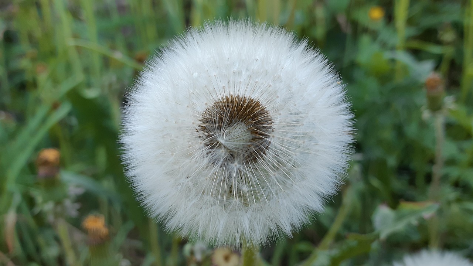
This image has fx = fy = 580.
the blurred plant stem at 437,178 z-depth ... 9.2 inches
